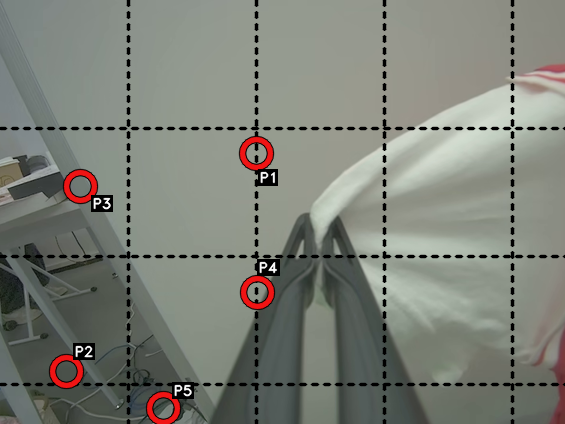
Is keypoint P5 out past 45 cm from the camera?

yes

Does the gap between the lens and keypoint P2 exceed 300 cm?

no

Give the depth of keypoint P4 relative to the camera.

approximately 38.3 cm

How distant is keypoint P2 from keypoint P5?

approximately 66.8 cm

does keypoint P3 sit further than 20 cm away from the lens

yes

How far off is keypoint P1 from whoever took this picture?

approximately 31.0 cm

